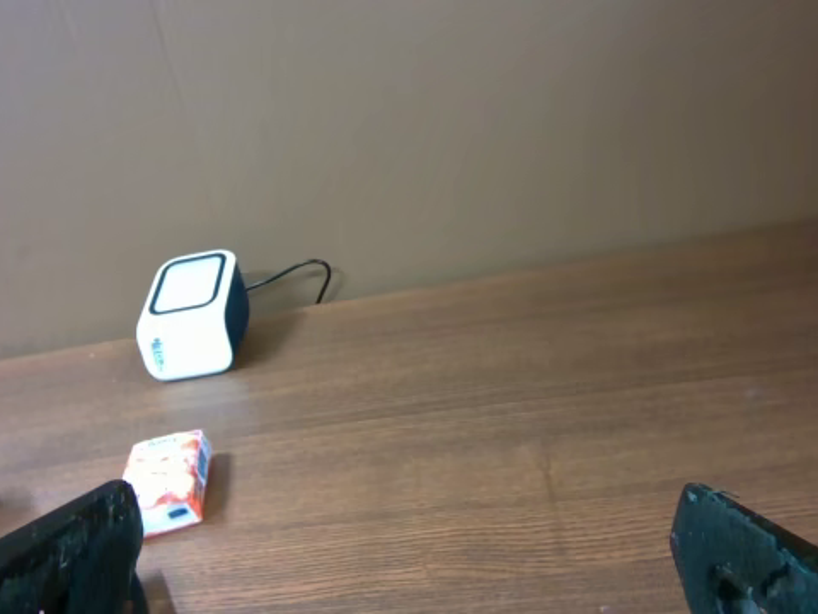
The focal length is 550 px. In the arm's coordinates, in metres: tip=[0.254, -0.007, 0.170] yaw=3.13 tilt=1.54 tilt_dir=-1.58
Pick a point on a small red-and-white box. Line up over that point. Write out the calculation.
Small red-and-white box: pixel (167, 459)
Going straight down, the gripper lands: below the picture
Offset right in the picture ≈ -0.198 m
Offset up in the picture ≈ 0.224 m
Picture right, in the arm's axes = (cos(yaw), sin(yaw)) = (cos(3.13), sin(3.13)) = (-1.000, 0.012)
Picture up, in the arm's axes = (-sin(yaw), cos(yaw)) = (-0.012, -1.000)
Move = offset right × picture right + offset up × picture up = -0.198 × (-1.000, 0.012) + 0.224 × (-0.012, -1.000) = (0.195, -0.226) m
New position = tip + move = (0.254, -0.007) + (0.195, -0.226) = (0.449, -0.233) m
Distance to move = √(0.195² + (-0.226)²) = 0.298 m
Lined up already (within 0.02 m)? 0.298 ≥ 0.02, so no
